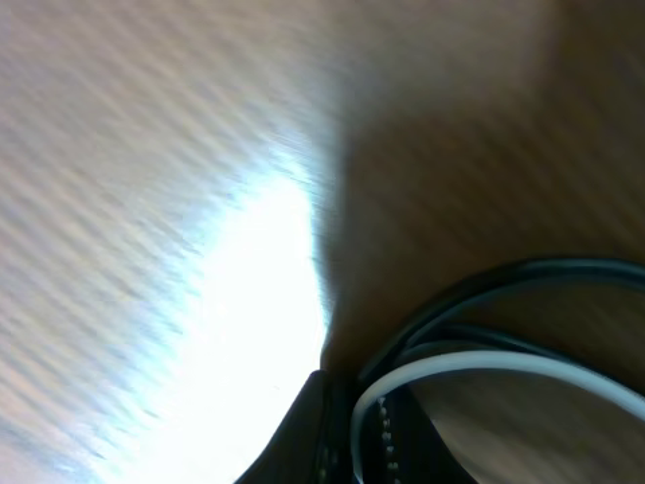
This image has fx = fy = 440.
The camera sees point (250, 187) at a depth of 86mm.
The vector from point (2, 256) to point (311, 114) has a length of 80mm.
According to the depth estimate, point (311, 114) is 79mm from the camera.
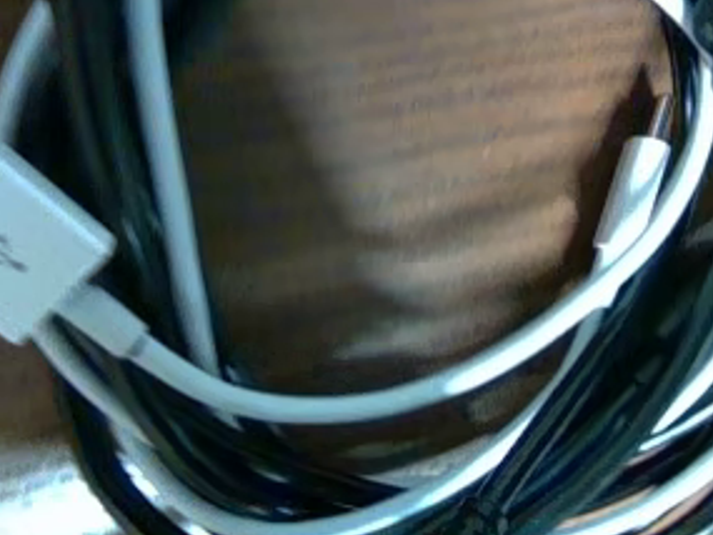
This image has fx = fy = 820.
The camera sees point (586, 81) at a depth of 117mm.
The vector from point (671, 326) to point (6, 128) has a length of 96mm.
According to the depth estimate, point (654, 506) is 125mm from the camera.
